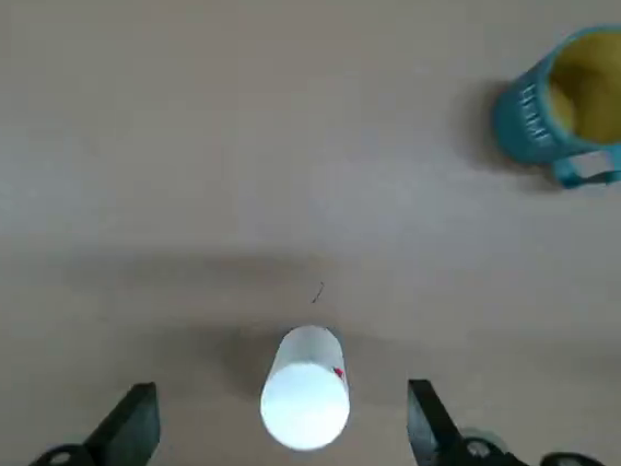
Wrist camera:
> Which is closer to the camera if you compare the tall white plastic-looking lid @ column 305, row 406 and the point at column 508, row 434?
The closer one is the tall white plastic-looking lid @ column 305, row 406.
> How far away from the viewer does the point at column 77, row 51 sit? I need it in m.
Maybe 0.389 m.
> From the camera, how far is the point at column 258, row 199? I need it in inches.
Roughly 15.1 in from the viewpoint.
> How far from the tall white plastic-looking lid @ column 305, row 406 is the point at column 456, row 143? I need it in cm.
That's roughly 25.4 cm.
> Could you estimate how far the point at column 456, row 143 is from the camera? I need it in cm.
Looks like 37.5 cm.
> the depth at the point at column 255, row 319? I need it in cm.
38.5 cm from the camera.
